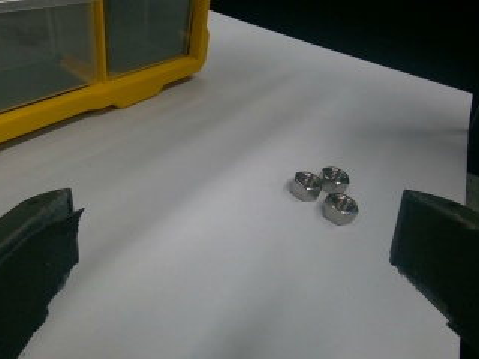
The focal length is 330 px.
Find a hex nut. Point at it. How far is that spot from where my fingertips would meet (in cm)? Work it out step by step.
Where the fingertips would meet: at (232, 201), depth ≈ 11.4 cm
Hex nut: at (336, 181), depth ≈ 24.6 cm
Ahead = object depth − fingertip depth = 24.6 − 11.4 = 13.2 cm
Right of the fingertips ≈ 9.0 cm
Down from the fingertips ≈ -0.6 cm
Distance = √(ahead² + right² + down²) = √(13.2² + 9.0² + (-0.6)²) = 16.0 cm
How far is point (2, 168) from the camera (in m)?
0.224
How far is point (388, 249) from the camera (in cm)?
21.9
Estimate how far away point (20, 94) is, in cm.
23.5
